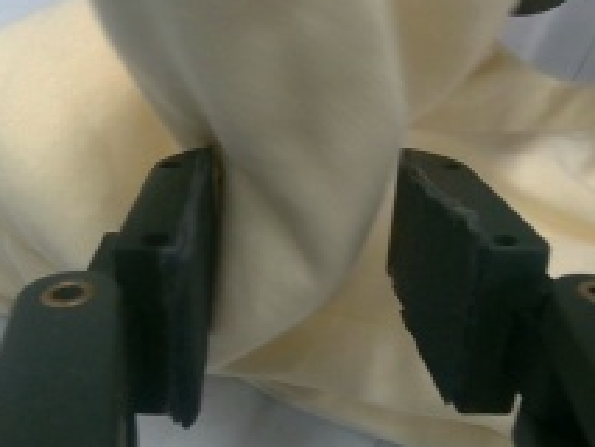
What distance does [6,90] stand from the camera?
0.115m

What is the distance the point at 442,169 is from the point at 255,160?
3.1 cm

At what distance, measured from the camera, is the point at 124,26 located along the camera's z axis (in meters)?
0.089

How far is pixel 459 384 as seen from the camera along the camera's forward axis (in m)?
0.082

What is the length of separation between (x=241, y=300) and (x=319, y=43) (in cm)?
4.3

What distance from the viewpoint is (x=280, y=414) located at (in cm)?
14.6

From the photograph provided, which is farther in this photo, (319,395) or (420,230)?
(319,395)

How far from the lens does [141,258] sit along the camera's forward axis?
7.5cm

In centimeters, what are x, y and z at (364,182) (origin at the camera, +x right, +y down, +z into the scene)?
(1.1, -0.6, 9.9)

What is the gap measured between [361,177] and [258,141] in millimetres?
18

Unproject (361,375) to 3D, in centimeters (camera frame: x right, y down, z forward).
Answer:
(1.4, 3.3, 13.0)

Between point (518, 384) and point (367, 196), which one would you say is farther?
point (367, 196)

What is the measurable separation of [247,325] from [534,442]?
1.95 inches

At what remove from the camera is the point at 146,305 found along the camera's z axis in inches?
3.02

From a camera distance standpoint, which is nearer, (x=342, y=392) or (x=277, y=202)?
(x=277, y=202)

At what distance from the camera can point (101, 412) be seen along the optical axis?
55 millimetres

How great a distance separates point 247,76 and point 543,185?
84mm

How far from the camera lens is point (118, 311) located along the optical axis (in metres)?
0.070

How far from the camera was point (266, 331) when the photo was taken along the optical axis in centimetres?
10.5

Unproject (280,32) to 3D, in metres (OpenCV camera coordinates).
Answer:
(-0.003, -0.027, 0.087)

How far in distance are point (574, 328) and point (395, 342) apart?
0.066 m

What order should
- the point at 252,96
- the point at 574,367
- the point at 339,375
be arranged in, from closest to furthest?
the point at 574,367 < the point at 252,96 < the point at 339,375

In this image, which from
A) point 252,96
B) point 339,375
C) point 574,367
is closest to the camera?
point 574,367
